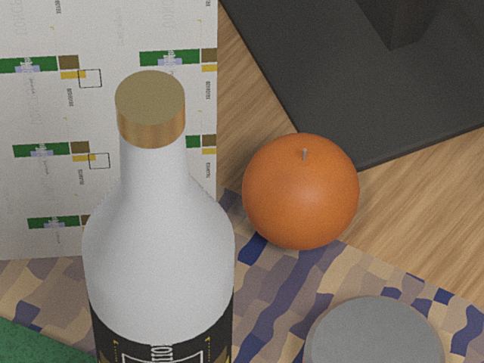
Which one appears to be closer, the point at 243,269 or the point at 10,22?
the point at 10,22

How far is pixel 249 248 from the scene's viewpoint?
0.881 meters

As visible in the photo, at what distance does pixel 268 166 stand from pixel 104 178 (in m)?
0.105

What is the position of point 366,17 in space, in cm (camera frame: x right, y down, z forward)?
(9.2, -12.1, 98.7)

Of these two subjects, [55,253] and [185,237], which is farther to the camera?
[55,253]

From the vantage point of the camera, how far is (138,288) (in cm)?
63.5

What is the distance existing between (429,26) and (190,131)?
0.282 meters

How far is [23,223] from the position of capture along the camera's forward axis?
0.838 meters

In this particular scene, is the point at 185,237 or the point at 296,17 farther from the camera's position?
the point at 296,17

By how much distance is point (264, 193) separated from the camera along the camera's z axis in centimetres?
83.6

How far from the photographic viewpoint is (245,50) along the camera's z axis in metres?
0.980

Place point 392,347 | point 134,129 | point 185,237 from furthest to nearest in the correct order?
point 392,347
point 185,237
point 134,129

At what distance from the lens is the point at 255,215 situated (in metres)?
0.846

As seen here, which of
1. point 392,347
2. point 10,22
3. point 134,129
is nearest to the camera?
point 134,129

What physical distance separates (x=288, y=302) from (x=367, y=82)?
0.186 m

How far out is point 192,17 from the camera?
0.695 m

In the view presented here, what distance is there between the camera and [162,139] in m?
0.569

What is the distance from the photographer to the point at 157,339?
665 mm

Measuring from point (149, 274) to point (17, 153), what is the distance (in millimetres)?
182

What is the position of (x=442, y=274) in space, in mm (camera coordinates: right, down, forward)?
(131, 61, 873)

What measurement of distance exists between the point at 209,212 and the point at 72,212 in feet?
0.704

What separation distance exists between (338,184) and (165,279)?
22.9 cm

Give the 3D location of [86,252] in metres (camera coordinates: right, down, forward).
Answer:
(-0.076, 0.035, 0.652)
